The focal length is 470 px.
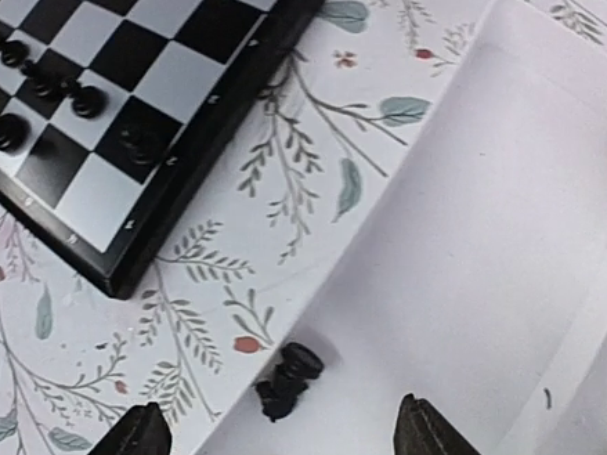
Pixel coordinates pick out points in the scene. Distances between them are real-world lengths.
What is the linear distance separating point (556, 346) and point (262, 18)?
19.2 cm

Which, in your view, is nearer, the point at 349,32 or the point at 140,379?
the point at 140,379

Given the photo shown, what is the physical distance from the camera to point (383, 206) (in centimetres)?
19.3

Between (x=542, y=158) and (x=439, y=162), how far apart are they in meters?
0.049

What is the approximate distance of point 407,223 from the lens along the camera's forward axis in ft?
0.627

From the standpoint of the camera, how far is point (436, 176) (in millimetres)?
194

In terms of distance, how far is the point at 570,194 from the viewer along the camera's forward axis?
0.613 ft

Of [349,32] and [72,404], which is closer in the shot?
[72,404]

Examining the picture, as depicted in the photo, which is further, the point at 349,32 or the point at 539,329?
the point at 349,32

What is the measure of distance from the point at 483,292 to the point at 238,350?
0.102 metres

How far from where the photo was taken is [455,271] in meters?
0.186

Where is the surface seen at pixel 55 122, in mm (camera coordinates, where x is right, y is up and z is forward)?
(-115, 48, 195)

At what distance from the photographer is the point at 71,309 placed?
0.196 m

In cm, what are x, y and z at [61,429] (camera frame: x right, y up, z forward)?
(-11.0, -9.7, 18.6)

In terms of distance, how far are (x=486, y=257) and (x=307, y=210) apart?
7.7 cm

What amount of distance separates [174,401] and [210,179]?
0.321 feet

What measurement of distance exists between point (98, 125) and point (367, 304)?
13.9cm

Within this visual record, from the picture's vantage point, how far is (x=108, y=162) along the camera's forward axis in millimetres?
190

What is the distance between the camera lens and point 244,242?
0.644ft

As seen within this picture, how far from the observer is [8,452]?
18.5 centimetres

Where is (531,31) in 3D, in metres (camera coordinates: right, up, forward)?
(0.102, 0.083, 0.178)
